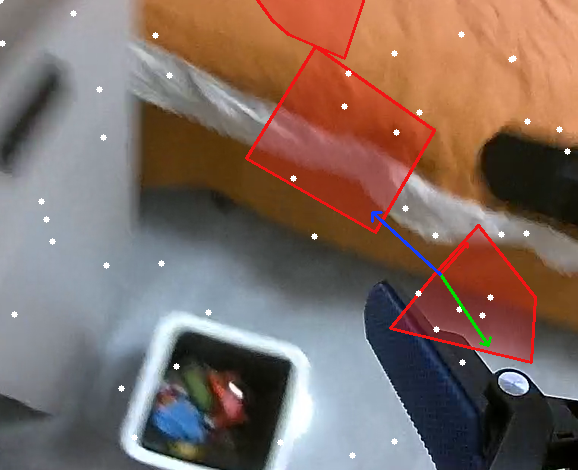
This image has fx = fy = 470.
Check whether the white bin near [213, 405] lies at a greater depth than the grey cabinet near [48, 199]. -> yes
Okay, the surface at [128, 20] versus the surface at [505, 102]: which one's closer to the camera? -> the surface at [128, 20]
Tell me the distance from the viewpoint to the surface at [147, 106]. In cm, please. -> about 66.6 cm
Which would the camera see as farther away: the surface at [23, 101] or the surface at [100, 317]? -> the surface at [100, 317]
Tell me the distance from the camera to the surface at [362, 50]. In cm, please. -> about 62.3 cm
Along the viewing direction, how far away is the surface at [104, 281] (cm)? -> about 58.7 cm
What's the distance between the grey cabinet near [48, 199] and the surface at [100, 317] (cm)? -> about 36.5 cm
